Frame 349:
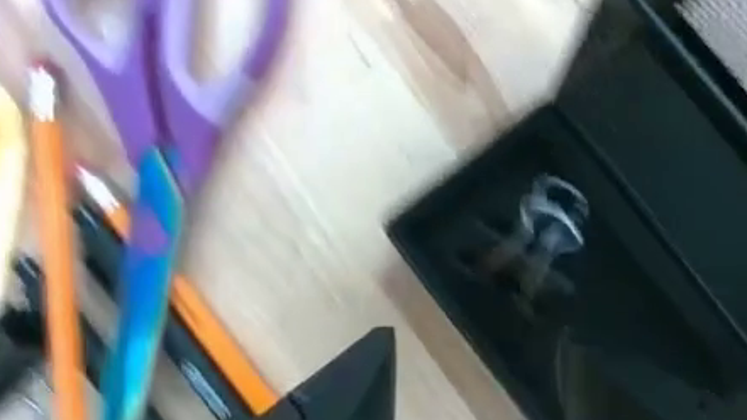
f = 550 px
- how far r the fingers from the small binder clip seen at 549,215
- 67 mm.
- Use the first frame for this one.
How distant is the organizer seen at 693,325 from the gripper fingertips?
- 92 mm.
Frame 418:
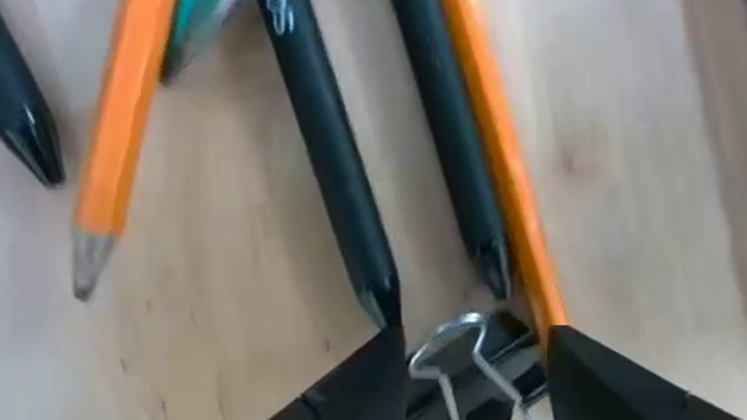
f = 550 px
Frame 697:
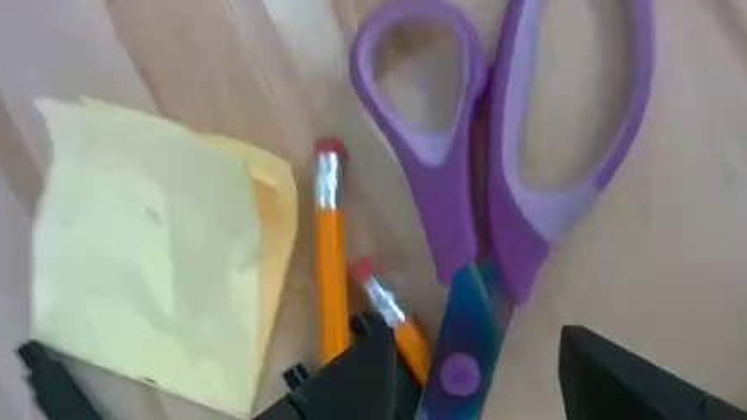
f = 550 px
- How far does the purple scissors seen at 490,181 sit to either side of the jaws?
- Right: 3 mm.
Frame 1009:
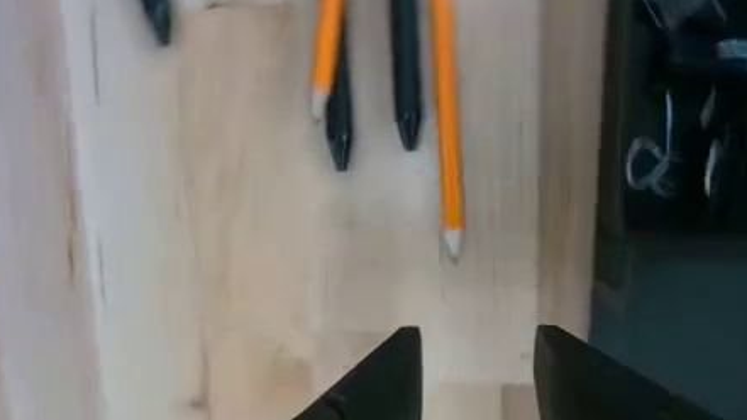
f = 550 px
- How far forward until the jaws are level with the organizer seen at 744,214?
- 91 mm.
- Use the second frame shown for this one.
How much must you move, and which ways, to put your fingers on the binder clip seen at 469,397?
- Left: 3 mm, down: 14 mm, forward: 6 mm.
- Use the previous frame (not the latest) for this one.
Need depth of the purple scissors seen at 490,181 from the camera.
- 134 mm.
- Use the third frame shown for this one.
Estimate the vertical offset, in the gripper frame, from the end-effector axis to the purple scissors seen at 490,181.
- Up: 27 mm.
